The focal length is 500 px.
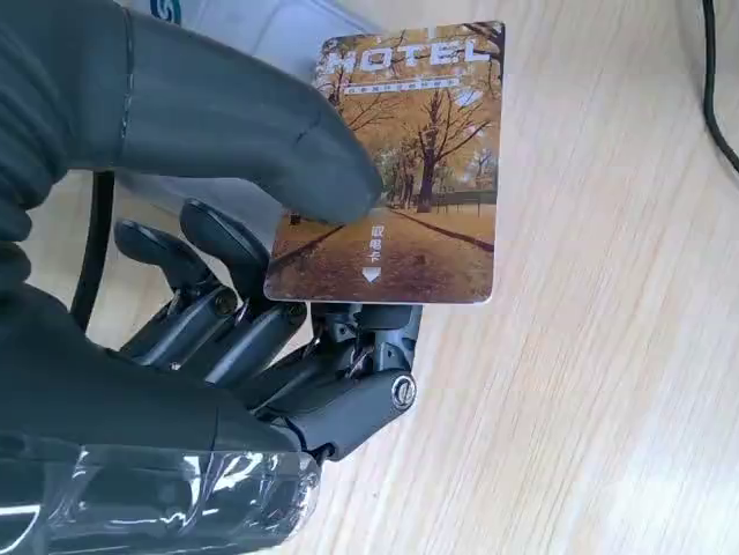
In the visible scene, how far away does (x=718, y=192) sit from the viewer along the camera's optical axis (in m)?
0.28

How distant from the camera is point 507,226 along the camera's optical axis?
0.24m

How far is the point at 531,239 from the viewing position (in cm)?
24.2

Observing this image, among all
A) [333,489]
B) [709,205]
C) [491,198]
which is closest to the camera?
[491,198]

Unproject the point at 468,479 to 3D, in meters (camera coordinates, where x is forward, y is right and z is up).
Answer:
(0.249, 0.049, -0.101)

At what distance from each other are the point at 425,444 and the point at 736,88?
253 mm

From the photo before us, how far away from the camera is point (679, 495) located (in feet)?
1.01

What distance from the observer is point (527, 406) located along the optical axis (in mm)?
255

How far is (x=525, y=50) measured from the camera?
0.23 meters

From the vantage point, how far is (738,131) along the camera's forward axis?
27.4cm

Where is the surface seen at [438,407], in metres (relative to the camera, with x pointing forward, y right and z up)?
(0.236, 0.032, -0.061)

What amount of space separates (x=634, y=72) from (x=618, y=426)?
0.19m

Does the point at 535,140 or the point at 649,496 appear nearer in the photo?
the point at 535,140

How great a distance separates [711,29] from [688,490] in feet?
0.88

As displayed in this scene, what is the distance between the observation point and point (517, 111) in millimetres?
231

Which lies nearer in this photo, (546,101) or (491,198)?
(491,198)

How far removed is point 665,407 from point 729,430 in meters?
0.07

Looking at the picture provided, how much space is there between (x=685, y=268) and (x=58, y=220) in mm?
306

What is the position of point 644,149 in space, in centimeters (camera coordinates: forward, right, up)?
(25.6, 14.2, 6.6)

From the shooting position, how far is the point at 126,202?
0.18m

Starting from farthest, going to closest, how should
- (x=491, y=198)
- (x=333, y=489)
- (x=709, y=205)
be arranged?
(x=709, y=205) > (x=333, y=489) > (x=491, y=198)

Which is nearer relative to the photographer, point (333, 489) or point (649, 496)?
point (333, 489)

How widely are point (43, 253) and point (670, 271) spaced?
0.30m
